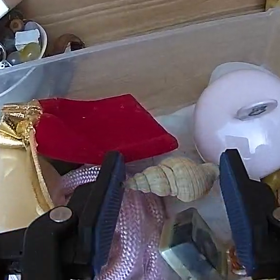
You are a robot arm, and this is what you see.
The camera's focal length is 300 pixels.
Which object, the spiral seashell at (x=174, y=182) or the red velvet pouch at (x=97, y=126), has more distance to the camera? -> The red velvet pouch
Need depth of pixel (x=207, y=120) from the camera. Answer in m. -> 0.147 meters
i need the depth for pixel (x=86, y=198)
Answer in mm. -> 93 millimeters
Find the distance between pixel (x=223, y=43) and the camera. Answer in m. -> 0.205 meters
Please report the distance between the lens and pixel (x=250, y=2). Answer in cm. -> 32.0 centimeters
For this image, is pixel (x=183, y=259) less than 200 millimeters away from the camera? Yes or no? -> Yes
